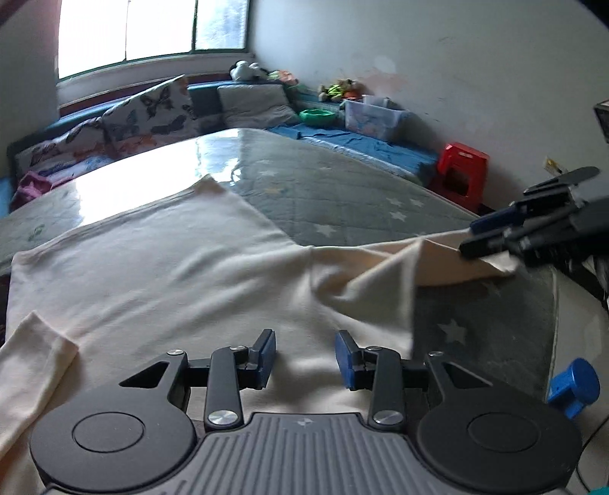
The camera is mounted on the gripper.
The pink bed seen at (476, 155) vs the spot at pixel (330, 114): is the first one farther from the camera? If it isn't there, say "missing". missing
What's the depth of the worktop seen at (343, 198) in this frame? [cm] Digits only. If it isn't there, say "missing". 34.6
